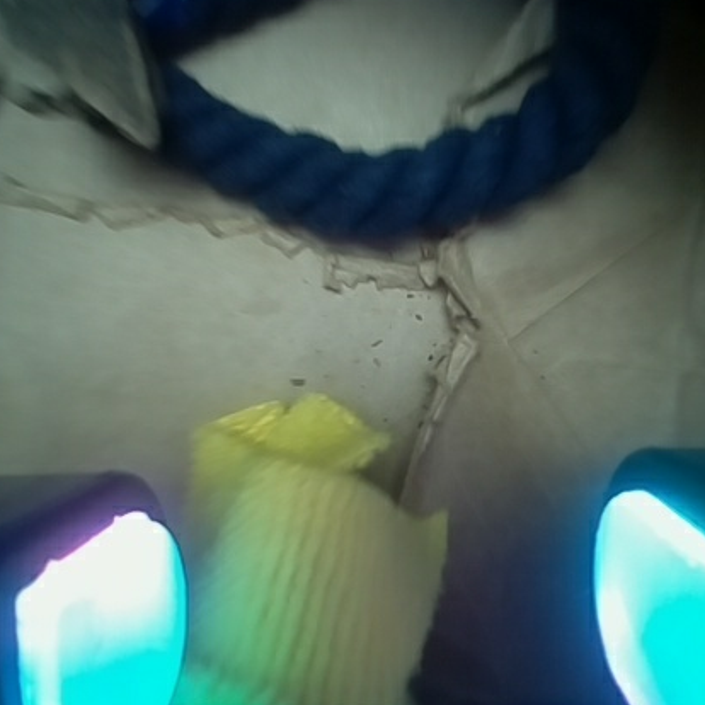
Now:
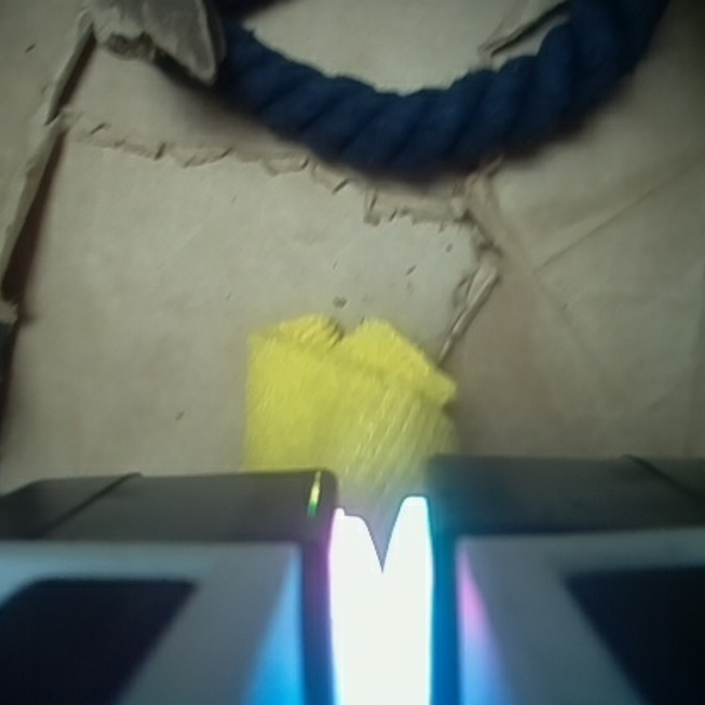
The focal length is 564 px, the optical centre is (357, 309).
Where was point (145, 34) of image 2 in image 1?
[71, 91]
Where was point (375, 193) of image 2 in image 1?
[335, 257]
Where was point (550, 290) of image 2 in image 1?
[528, 361]
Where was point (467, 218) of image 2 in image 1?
[439, 286]
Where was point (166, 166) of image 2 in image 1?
[89, 228]
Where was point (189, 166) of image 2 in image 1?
[118, 228]
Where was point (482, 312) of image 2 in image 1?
[458, 388]
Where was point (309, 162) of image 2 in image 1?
[259, 224]
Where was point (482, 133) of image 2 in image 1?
[461, 201]
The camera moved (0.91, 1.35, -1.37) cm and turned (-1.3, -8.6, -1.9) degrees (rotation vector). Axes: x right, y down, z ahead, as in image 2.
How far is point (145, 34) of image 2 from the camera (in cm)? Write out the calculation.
Match in image 1: (71, 91)
Lens distortion: too large to triangulate
Depth ≈ 9.9 cm
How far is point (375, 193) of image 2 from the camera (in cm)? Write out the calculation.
Match in image 1: (335, 257)
Lens distortion: small
Corrected for the turn = (335, 257) rotated by (1.3, 8.6, 1.9) degrees = (422, 244)
Parallax in y = 244 - 193 = 51 px
Pixels from centre = 244 - 309 = -65 px
Depth = (focal length * move down - pixels from centre * move ahead) / parallax = (564 * 1.35 - (-65) * (-1.37)) / 51 = (761.4 - 89.05) / 51 = 672.35 / 51 = 13.2 cm
